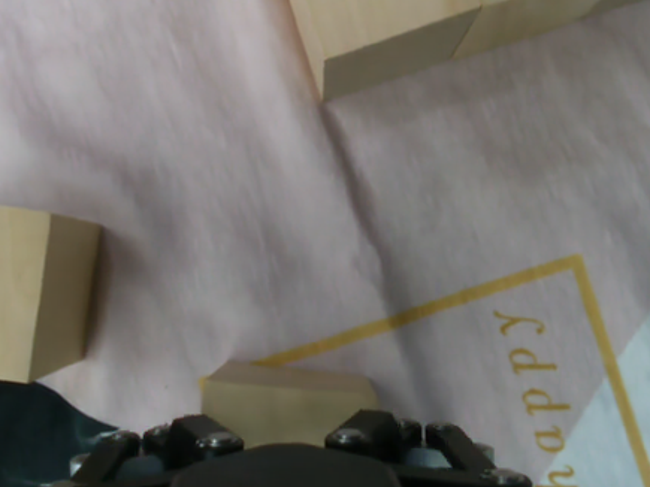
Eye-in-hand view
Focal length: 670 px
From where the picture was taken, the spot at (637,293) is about 29 centimeters away.
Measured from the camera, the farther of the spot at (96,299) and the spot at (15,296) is the spot at (96,299).
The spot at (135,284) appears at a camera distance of 29 centimeters.
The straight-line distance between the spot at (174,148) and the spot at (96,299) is 7 centimeters.
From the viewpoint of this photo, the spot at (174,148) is 29 centimeters away.
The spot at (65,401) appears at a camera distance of 29 centimeters.
